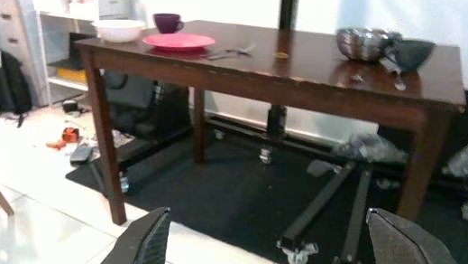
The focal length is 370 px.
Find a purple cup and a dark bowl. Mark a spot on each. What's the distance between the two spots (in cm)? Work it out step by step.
Purple cup: pixel (166, 22), depth ≈ 110.4 cm
Dark bowl: pixel (409, 53), depth ≈ 79.2 cm
Difference across the image ≈ 61.6 cm
Depth difference = 110.4 - 79.2 = 31.2 cm
Distance = √(difference across the image² + depth difference²) = √(61.6² + 31.2²) = 69.1 cm
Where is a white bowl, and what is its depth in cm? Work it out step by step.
Position in the image: (120, 29)
Edges: (96, 31), (142, 31)
Size in pixels = 142 - 96 = 46 px
Actual size ≈ 12.6 cm
Depth = focal length · actual size / size in pixels = 370 · 12.6 / 46 = 101.3 cm
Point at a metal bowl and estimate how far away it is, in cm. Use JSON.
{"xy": [367, 43], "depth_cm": 83.2}
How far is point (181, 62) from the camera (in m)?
0.870
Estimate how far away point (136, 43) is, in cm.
99.6
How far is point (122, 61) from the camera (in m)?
0.966
